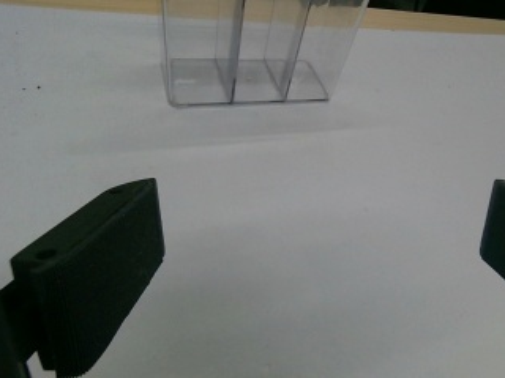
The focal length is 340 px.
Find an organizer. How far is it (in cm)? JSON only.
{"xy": [256, 51], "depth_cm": 22.0}
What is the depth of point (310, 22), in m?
0.22
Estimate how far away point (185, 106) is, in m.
0.24
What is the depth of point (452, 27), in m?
0.49
